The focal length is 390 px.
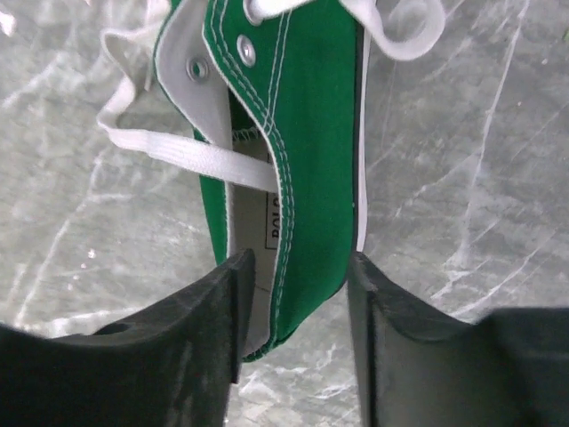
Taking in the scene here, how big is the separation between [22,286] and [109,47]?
0.17m

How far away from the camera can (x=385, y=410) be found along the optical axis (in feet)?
0.27

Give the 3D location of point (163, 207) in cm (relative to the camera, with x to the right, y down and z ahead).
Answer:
(-6.7, -0.3, 22.2)

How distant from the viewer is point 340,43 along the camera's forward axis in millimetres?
142

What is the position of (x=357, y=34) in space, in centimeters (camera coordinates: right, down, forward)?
(2.9, -7.0, 14.7)

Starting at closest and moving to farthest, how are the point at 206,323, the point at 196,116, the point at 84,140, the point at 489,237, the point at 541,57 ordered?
the point at 206,323, the point at 196,116, the point at 541,57, the point at 489,237, the point at 84,140

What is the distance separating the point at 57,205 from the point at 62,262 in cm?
3.7

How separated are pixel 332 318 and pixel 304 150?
0.11 meters

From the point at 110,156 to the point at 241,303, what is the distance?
0.14 m

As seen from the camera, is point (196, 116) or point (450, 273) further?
point (450, 273)

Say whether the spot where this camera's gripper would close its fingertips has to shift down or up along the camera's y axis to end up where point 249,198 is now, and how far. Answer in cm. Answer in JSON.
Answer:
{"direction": "up", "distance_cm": 2.4}

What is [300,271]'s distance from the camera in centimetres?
14.3

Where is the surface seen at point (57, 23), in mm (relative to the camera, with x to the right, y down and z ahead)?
(-121, -102, 214)

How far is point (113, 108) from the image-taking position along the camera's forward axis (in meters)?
0.21

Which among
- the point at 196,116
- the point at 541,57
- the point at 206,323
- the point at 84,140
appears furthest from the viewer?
the point at 84,140

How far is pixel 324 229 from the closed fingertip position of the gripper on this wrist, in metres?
0.01

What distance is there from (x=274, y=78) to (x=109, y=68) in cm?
12.4

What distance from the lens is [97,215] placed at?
0.23 metres

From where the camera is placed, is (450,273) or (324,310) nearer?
(450,273)

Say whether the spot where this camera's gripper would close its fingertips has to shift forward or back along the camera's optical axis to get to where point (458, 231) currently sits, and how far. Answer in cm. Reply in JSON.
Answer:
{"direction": "forward", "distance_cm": 3.0}

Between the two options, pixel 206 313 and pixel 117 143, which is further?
pixel 117 143

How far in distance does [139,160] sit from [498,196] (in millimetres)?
186

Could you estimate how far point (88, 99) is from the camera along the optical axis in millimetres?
219

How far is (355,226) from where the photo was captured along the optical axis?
16.5 cm

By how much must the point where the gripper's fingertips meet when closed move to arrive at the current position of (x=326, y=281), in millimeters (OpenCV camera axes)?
(11, 9, 5)

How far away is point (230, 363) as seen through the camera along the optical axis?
12.5cm

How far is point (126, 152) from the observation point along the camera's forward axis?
22.0cm
